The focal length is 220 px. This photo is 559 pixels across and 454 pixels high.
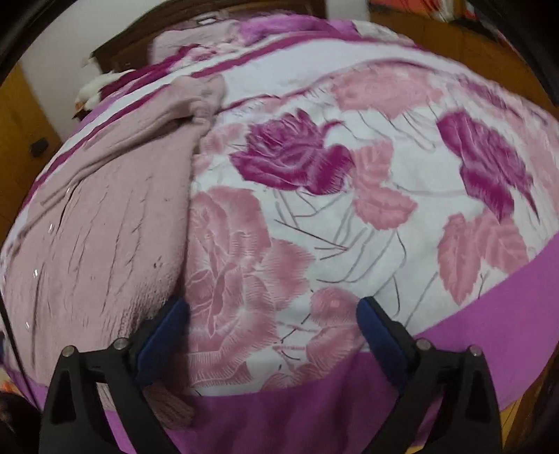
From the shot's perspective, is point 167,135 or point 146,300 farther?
point 167,135

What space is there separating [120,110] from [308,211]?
2.131ft

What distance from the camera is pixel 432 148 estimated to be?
0.330 feet

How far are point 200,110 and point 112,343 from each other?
0.216 meters

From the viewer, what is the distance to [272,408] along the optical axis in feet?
0.240

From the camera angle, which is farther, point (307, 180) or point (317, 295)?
point (307, 180)

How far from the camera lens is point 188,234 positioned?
4.88 inches

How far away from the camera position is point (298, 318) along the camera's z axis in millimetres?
94

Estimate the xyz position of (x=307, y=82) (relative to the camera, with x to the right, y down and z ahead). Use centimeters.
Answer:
(4.4, -18.6, 20.3)

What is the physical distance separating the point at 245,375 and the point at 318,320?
44 mm

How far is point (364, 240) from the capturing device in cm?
10.3

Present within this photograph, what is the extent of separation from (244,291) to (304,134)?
0.399 ft

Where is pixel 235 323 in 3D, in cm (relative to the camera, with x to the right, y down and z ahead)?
(-1.7, 4.1, 9.7)

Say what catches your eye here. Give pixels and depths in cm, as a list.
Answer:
- sweater (98, 224): 15.1 cm

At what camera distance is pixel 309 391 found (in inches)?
2.93

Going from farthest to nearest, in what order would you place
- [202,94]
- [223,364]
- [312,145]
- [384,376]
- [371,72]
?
1. [202,94]
2. [371,72]
3. [312,145]
4. [223,364]
5. [384,376]

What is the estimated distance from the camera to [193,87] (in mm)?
215

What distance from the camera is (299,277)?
102 millimetres
